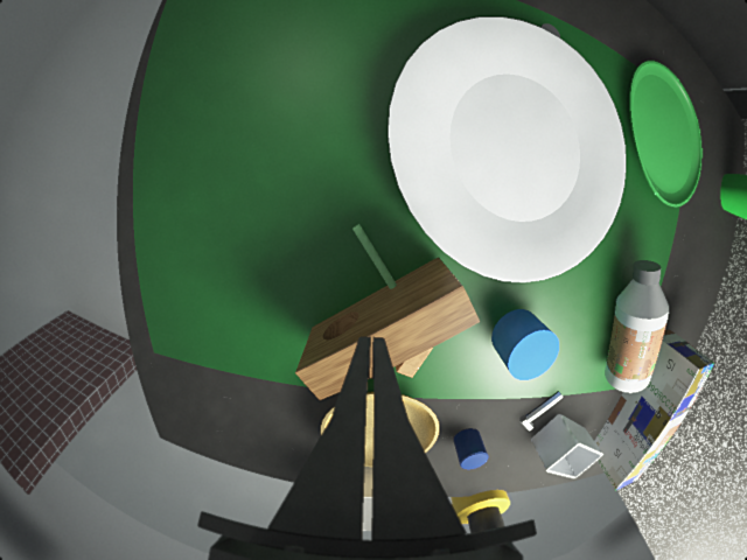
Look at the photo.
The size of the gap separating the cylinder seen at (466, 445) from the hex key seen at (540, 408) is 5 cm.
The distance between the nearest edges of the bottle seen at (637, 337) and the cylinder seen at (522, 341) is 9 cm.
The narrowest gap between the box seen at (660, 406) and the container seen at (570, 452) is 4 cm.
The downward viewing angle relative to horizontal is 71 degrees.
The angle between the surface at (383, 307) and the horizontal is 90 degrees.
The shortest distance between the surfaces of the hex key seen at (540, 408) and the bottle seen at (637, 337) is 6 cm.
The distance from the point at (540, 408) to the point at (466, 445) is 9 cm.
